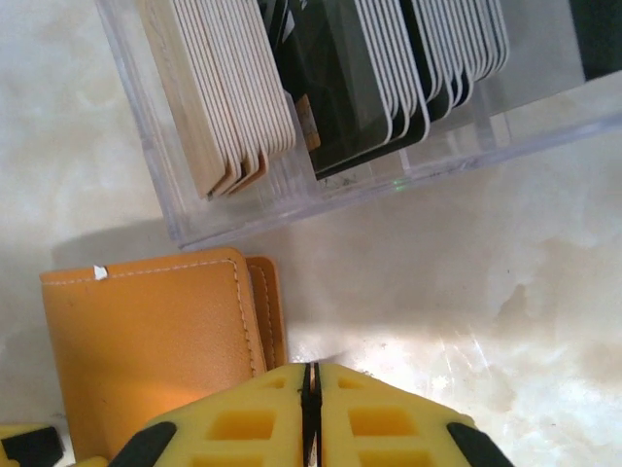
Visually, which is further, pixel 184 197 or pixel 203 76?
pixel 184 197

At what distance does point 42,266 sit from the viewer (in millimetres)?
135

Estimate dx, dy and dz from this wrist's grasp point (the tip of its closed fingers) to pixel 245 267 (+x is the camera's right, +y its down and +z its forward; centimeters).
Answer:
(-1.9, -2.7, 1.6)

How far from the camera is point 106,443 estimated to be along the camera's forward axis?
12.1cm

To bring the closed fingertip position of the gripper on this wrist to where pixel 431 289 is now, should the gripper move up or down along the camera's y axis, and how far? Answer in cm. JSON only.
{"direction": "up", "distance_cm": 1.8}

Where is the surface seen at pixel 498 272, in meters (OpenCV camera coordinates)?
(0.063, 0.012, 0.127)

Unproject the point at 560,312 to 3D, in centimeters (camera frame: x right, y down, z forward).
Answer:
(8.4, 2.5, 12.8)

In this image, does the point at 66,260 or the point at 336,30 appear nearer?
the point at 336,30

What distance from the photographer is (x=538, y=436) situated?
13.3cm

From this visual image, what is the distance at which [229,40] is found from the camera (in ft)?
0.225

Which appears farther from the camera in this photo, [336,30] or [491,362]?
[491,362]

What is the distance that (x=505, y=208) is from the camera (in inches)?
4.91

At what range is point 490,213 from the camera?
4.93 inches

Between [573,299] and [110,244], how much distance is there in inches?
6.28

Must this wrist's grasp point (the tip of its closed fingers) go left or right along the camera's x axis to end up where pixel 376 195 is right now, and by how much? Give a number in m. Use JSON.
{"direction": "right", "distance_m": 0.021}

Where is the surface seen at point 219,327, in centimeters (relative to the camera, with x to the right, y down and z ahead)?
(-2.7, 2.6, 11.0)

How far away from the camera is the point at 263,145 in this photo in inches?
2.78

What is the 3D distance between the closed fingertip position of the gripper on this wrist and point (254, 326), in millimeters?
26

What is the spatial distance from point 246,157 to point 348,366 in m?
0.090

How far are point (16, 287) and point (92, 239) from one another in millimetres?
35

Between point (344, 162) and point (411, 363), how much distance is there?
0.087 m

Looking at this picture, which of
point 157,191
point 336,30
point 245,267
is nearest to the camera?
point 336,30

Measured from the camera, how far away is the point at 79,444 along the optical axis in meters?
0.127

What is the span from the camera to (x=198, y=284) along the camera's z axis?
11.1 centimetres

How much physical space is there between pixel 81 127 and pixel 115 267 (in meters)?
0.052

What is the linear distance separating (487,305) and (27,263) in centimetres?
16.2

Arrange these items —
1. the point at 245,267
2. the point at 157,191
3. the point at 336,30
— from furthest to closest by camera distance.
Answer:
1. the point at 157,191
2. the point at 245,267
3. the point at 336,30
